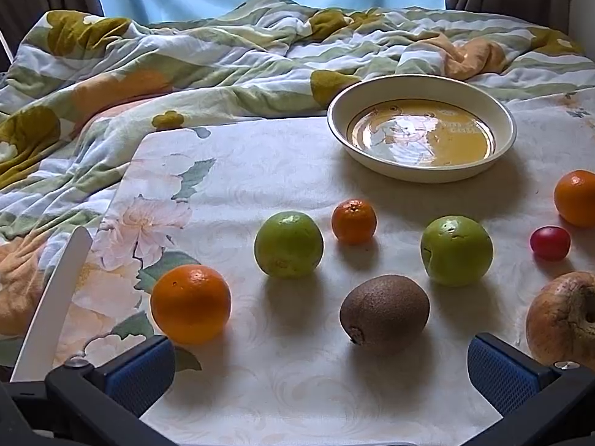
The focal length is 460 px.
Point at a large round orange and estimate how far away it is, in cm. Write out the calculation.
Pixel: (190, 298)
Edge pixels: (190, 264), (190, 343)
Span in pixels = 343 − 264 = 79 px
Physical span ≈ 5.5 cm
Distance from the camera = focal length × physical span ÷ span in pixels = 460 × 5.5 ÷ 79 = 32.0 cm
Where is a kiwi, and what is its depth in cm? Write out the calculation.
Pixel: (383, 311)
Edge pixels: (366, 281), (406, 346)
Span in pixels = √((406 − 366)² + (346 − 281)²) = 76 px
Physical span ≈ 5.0 cm
Distance from the camera = focal length × physical span ÷ span in pixels = 460 × 5.0 ÷ 76 = 30.3 cm
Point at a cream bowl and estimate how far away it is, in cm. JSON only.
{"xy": [367, 93], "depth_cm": 51.5}
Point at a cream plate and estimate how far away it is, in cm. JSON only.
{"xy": [418, 128], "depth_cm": 48.5}
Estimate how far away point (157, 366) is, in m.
0.127
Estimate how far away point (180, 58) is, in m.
0.971
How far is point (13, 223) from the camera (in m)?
0.727
